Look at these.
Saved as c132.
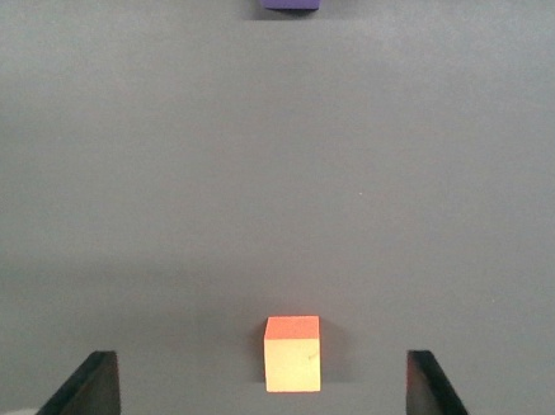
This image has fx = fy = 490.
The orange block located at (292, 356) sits 53 cm from the camera.
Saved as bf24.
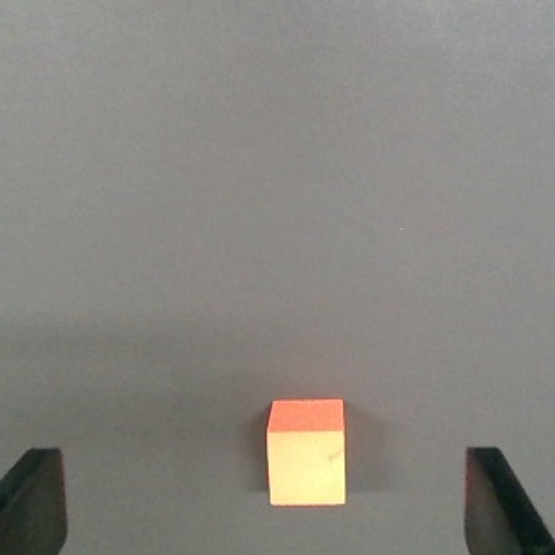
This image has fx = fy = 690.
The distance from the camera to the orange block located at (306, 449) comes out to 53 cm.
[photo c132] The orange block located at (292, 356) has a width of 6 cm.
